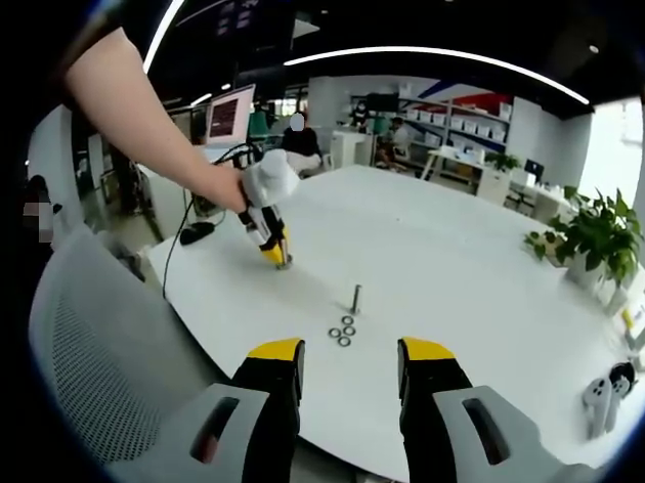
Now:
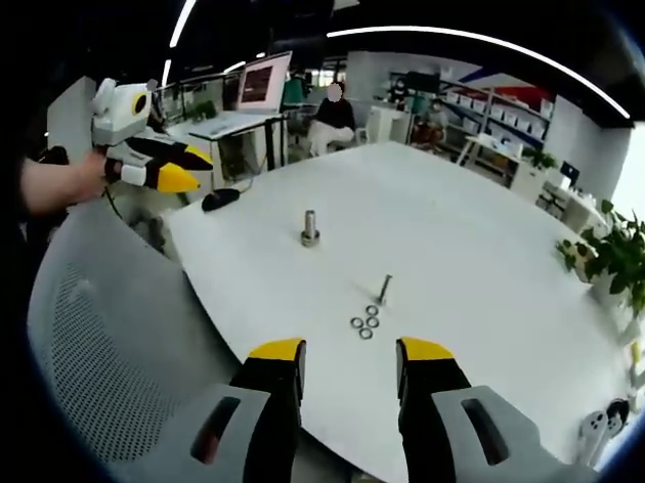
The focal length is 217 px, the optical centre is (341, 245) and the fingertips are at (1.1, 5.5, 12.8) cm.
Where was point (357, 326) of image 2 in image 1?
[335, 336]
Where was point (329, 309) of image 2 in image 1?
[306, 323]
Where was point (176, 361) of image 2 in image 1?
[167, 381]
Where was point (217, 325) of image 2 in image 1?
[202, 345]
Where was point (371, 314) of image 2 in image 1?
[347, 324]
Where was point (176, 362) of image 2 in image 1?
[167, 382]
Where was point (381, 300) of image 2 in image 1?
[354, 310]
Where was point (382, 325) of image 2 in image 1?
[358, 333]
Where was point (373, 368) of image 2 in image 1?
[355, 373]
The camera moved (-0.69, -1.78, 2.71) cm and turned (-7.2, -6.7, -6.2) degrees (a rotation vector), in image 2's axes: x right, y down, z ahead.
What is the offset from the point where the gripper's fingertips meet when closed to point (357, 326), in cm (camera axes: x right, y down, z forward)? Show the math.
In image 1: (335, 336)
Lens distortion: too large to triangulate
Estimated depth ≈ 28.4 cm
Right of the camera ≈ 2.1 cm
Down from the camera ≈ 11.2 cm
Offset = (right, down, depth) − fingertips = (2.1, 11.2, 28.4) − (1.1, 5.5, 12.8) = (1.0, 5.7, 15.6) cm
Would closing now pinch that exact spot? no
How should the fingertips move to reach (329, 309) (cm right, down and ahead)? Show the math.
In image 1: (306, 323)
Lens distortion: too large to triangulate
Estimated depth ≈ 30.2 cm
Right of the camera ≈ -1.8 cm
Down from the camera ≈ 9.2 cm
Offset = (right, down, depth) − fingertips = (-1.8, 9.2, 30.2) − (1.1, 5.5, 12.8) = (-2.9, 3.7, 17.4) cm
Would closing now pinch that exact spot? no
